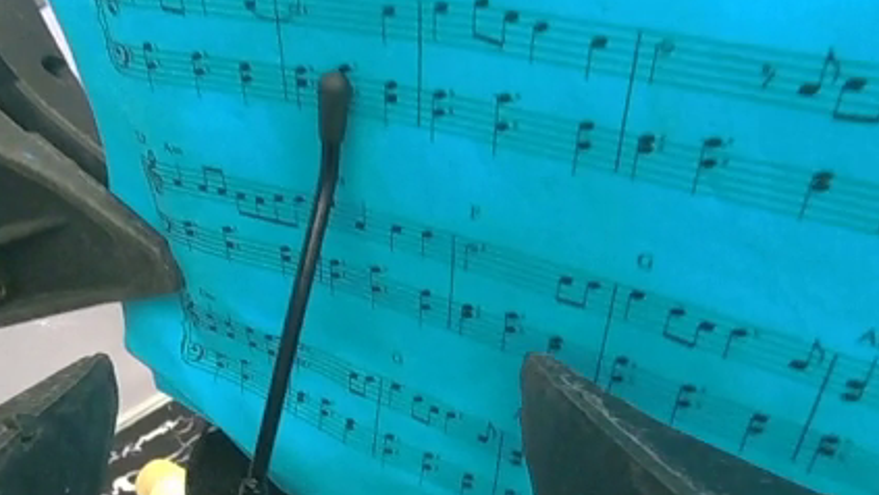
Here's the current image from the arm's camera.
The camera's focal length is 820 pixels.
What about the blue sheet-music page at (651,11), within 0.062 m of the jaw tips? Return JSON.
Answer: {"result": false}
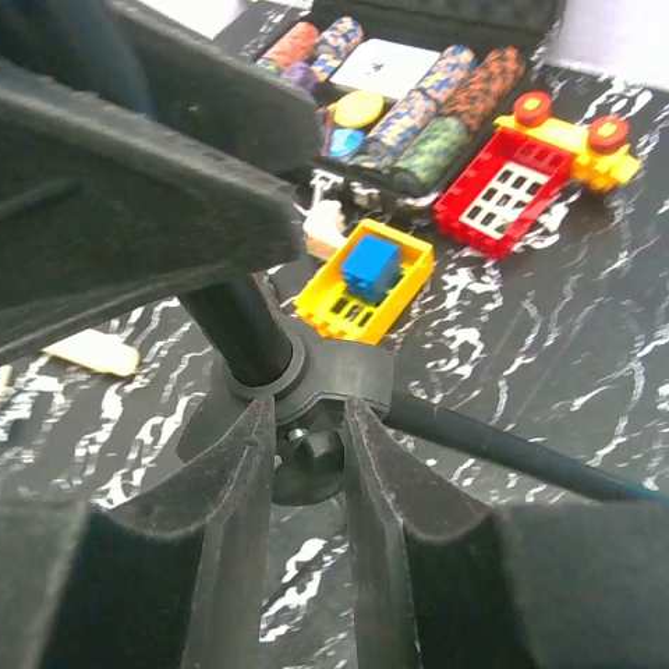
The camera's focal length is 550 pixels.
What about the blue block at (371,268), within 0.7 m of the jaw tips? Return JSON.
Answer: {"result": true}
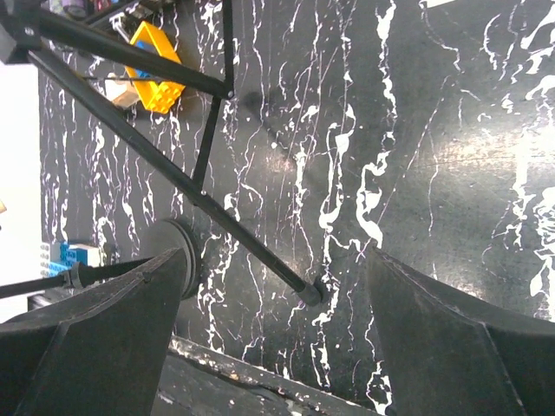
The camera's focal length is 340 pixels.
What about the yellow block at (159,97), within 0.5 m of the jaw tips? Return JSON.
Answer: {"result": true}
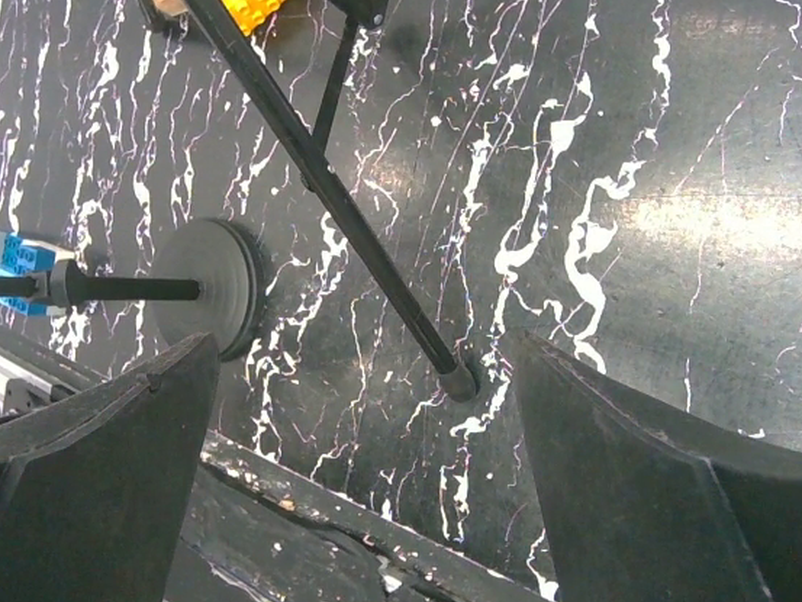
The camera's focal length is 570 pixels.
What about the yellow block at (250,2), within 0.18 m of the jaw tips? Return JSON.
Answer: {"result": false}
